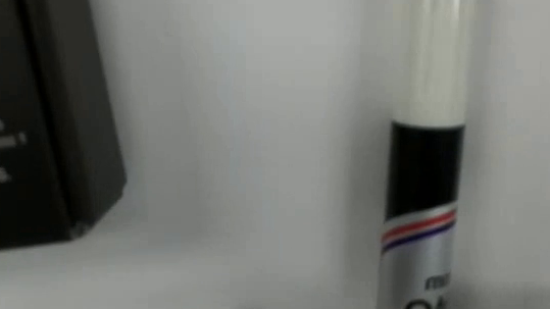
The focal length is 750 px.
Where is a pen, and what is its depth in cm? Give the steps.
Position in the image: (418, 298)
Edges: (380, 245), (452, 251)
Size in pixels = sqrt((452 - 380)^2 + (251 - 245)^2) = 72 px
Real size: about 1.5 cm
Distance from the camera = focal length * real size / size in pixels = 750 * 1.5 / 72 = 15.6 cm
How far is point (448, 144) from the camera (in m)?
0.149
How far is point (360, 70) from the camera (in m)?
0.157
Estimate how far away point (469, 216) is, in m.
0.169
